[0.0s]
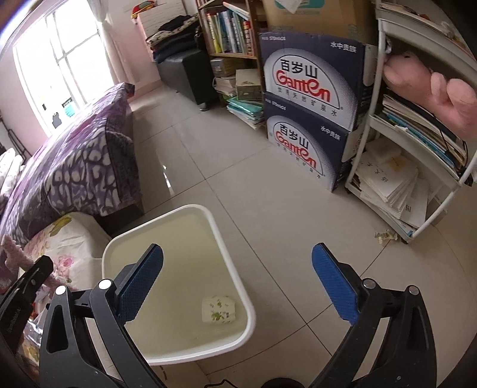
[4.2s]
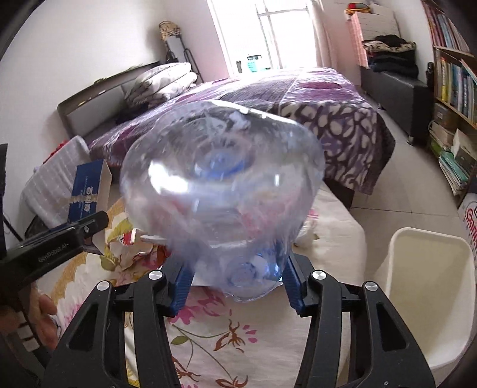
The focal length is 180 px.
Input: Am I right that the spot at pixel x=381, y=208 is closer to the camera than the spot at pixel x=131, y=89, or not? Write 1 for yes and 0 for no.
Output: 1
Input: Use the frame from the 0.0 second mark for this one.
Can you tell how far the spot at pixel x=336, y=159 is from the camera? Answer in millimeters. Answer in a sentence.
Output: Judging by eye, the spot at pixel x=336, y=159 is 471 mm from the camera.
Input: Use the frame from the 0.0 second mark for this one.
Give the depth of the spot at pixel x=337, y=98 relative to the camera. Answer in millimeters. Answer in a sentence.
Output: The spot at pixel x=337, y=98 has a depth from the camera of 363 mm.
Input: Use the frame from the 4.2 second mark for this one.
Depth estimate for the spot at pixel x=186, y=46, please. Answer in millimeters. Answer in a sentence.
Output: The photo places the spot at pixel x=186, y=46 at a depth of 2023 mm.
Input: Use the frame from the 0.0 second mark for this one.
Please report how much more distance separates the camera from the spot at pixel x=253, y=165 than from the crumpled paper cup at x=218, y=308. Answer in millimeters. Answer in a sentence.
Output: The difference in camera distance, the spot at pixel x=253, y=165 minus the crumpled paper cup at x=218, y=308, is 336 mm.
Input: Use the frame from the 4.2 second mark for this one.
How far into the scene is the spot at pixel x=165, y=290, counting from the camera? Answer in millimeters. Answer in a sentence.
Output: The photo places the spot at pixel x=165, y=290 at a depth of 69 mm.
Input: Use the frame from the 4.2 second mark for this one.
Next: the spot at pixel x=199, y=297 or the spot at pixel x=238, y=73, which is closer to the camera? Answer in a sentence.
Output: Checking the spot at pixel x=199, y=297 against the spot at pixel x=238, y=73, the one with less depth is the spot at pixel x=199, y=297.
